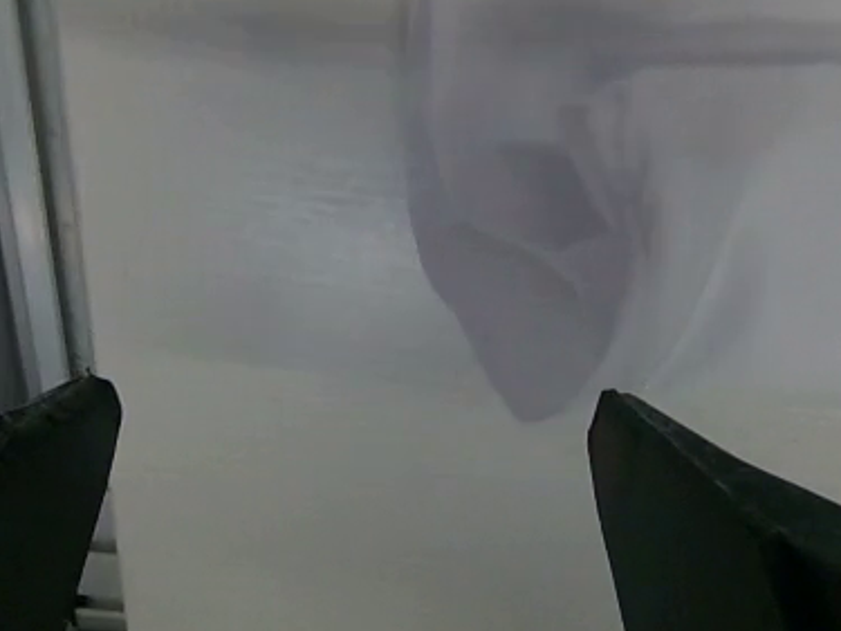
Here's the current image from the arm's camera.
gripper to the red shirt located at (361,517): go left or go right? no red shirt in view
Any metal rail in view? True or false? true
